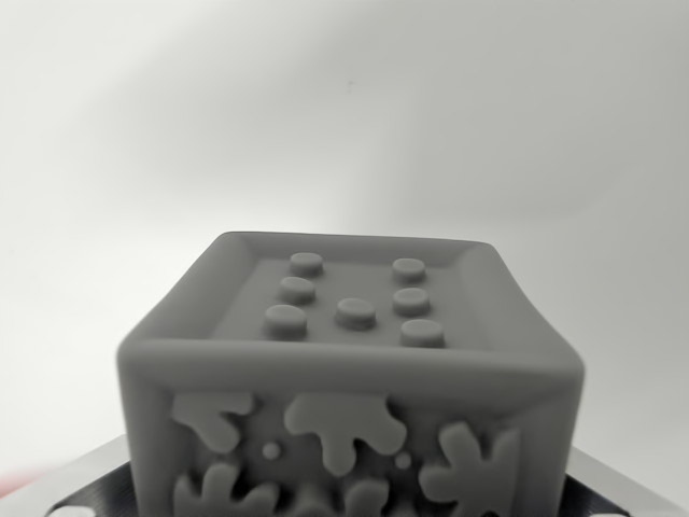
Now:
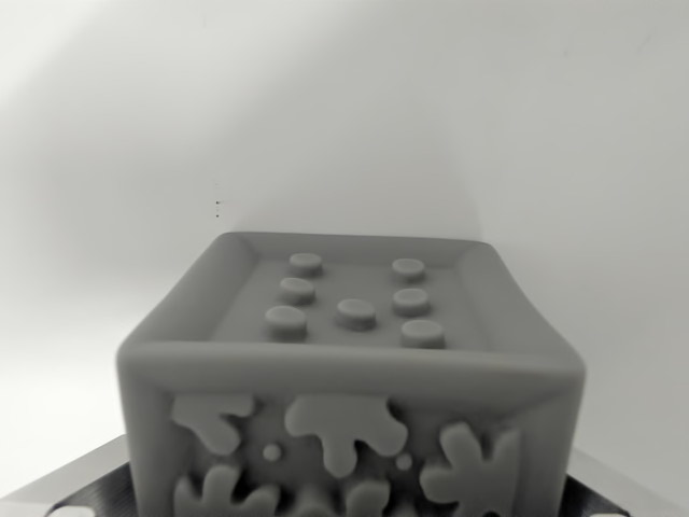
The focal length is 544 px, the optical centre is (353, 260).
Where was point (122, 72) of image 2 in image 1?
out of view
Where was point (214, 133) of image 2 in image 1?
[357, 36]
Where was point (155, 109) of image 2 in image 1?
[323, 19]
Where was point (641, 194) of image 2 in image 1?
[615, 90]
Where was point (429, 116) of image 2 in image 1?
[489, 33]
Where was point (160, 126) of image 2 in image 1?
[324, 30]
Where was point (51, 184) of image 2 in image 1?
[252, 65]
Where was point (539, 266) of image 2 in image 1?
[550, 135]
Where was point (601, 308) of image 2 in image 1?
[587, 166]
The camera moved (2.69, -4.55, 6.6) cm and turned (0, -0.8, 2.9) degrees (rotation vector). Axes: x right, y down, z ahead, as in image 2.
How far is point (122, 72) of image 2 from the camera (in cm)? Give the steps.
Match in image 1: out of view, so can't triangulate
Depth ≈ 10.2 cm
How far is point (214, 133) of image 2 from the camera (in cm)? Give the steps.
Match in image 1: (357, 36)
Lens distortion: small
With the camera's turn undone = (357, 36) rotated by (0, 0.8, -2.9) degrees = (353, 36)
Parallax in x = 353 - 214 = 139 px
Pixels from centre = 353 - 353 = 0 px
Depth = (focal length · move right - pixels from centre · move ahead) / parallax = (544 · 2.69 - 0 · 6.6) / 139 = (1463.36 - 0) / 139 = 1463.36 / 139 = 10.5 cm
